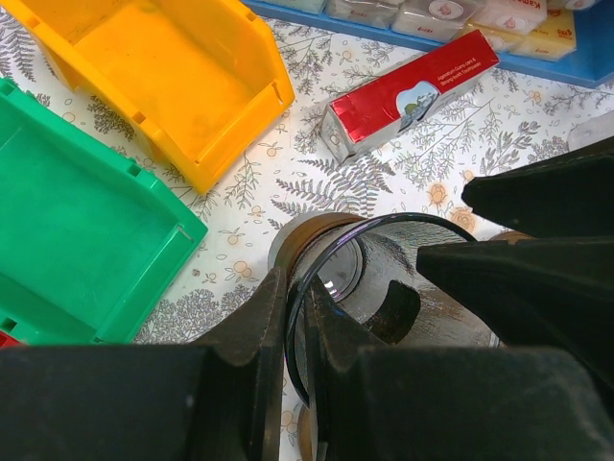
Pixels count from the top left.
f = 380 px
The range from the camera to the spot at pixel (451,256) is 11.5 centimetres.
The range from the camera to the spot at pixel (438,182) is 38.4 centimetres.
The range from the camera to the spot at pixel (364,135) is 32.0 centimetres.
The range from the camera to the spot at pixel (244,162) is 33.8 centimetres.
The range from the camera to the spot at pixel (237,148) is 30.5 centimetres.
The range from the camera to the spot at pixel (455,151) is 39.5 centimetres.
